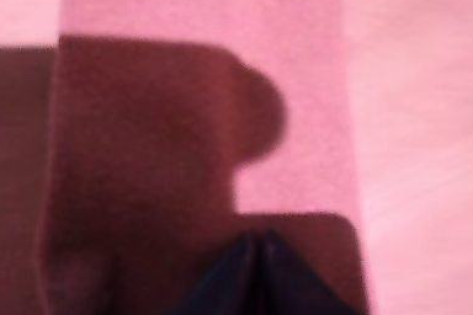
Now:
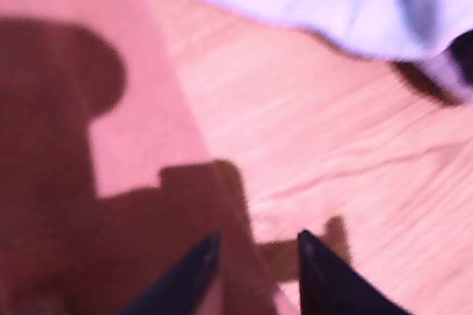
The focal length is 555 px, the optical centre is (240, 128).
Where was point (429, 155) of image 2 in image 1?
out of view
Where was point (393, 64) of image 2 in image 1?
out of view
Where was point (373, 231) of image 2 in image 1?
out of view
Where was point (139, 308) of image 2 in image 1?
on the gripper
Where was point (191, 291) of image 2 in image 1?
on the gripper
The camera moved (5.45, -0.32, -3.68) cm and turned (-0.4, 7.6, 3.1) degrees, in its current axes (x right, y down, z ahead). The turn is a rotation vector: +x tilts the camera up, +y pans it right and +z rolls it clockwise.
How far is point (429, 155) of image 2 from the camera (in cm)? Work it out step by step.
In image 1: out of view, so can't triangulate
Estimated depth ~ 22.6 cm
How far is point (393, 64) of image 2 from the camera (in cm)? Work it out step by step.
In image 1: out of view, so can't triangulate
Estimated depth ~ 22.9 cm
